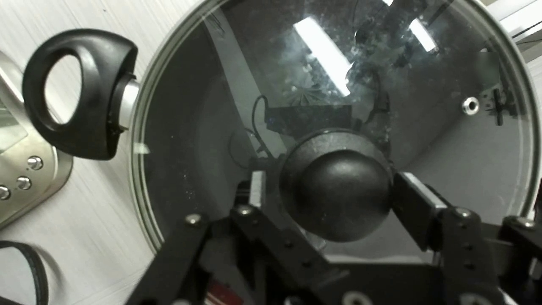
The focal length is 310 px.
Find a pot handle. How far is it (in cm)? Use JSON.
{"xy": [85, 138], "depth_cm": 20.5}
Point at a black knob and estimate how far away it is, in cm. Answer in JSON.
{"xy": [335, 174], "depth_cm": 14.8}
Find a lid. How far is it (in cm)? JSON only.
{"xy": [398, 71], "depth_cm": 17.5}
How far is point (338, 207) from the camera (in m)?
0.15
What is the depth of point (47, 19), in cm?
28.4
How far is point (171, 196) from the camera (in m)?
0.20
